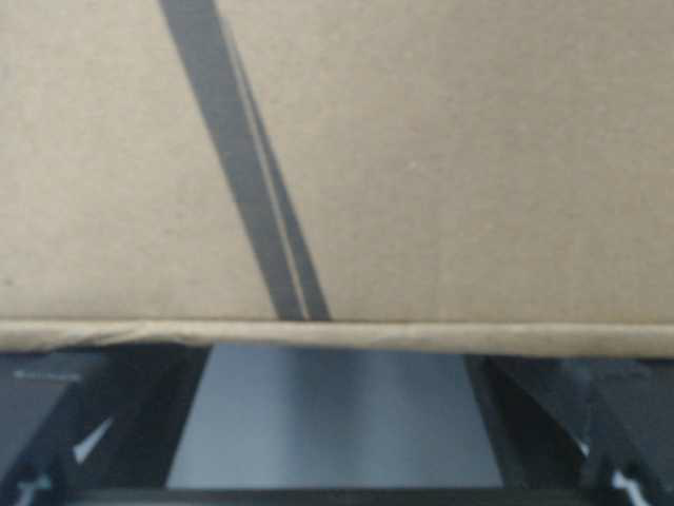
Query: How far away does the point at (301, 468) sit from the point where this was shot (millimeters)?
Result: 277 mm
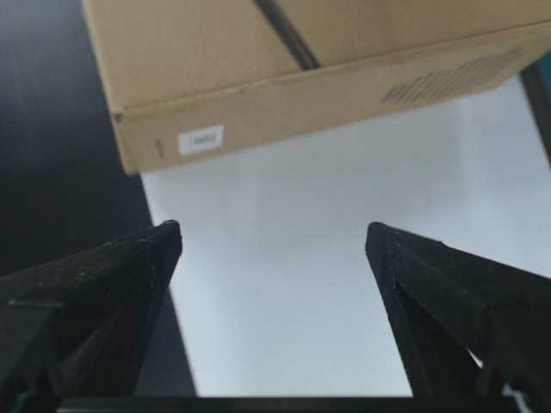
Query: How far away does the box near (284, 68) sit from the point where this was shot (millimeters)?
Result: 226 mm
